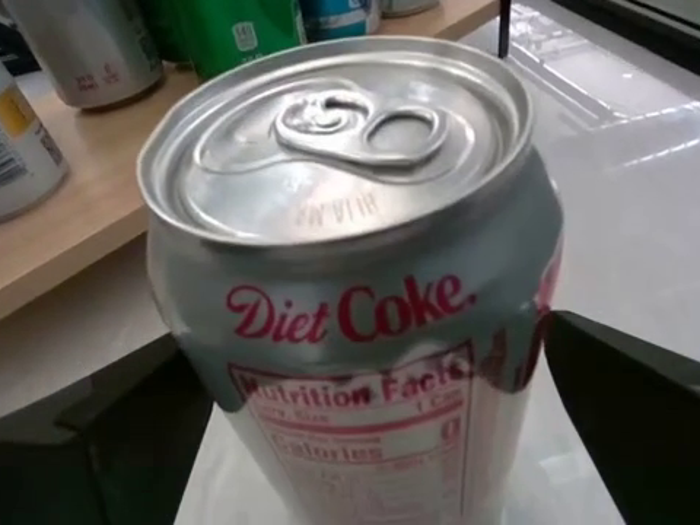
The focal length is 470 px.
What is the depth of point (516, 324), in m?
0.07
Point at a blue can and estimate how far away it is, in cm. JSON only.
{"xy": [331, 24], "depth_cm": 28.0}
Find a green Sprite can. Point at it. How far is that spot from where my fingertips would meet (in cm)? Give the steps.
Where the fingertips would meet: pixel (384, 343), depth ≈ 10.9 cm
Green Sprite can: pixel (241, 29), depth ≈ 23.0 cm
Forward = object depth - fingertip depth = 23.0 - 10.9 = 12.1 cm
Right of the fingertips ≈ -5.8 cm
Down from the fingertips ≈ -13.2 cm
Straight-line distance = √(forward² + right² + down²) = √(12.1² + (-5.8)² + (-13.2)²) = 18.8 cm
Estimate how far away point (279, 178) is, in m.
0.07
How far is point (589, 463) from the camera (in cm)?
14.7
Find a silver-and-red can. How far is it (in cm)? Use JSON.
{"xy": [350, 219], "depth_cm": 6.0}
